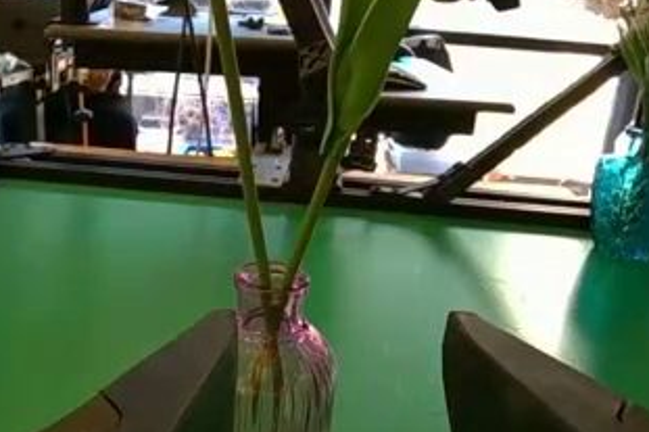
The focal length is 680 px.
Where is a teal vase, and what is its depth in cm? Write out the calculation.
Location: (637, 197)
Edge pixels: (640, 134), (640, 261)
Apparent size = 261 − 134 = 127 px
Actual size ≈ 13.0 cm
Depth = focal length × actual size / apparent size = 680 × 13.0 / 127 = 69.6 cm
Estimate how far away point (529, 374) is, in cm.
8.1
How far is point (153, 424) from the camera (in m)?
0.068
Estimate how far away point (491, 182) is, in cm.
83.3
